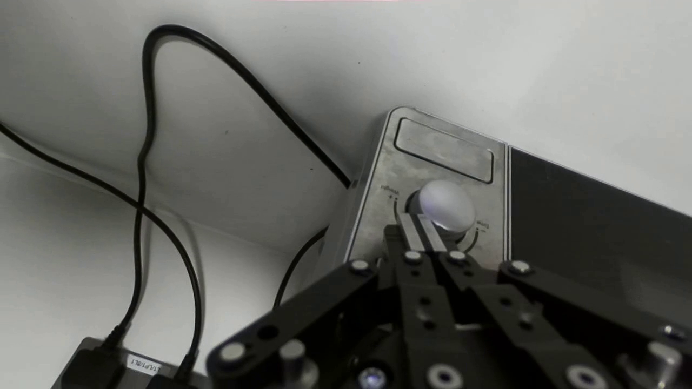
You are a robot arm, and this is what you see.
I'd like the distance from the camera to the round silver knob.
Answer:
~17.9 centimetres.
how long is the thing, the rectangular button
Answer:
~6.1 centimetres.
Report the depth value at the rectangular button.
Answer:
~21.7 centimetres.
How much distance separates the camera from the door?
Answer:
~21.8 centimetres.
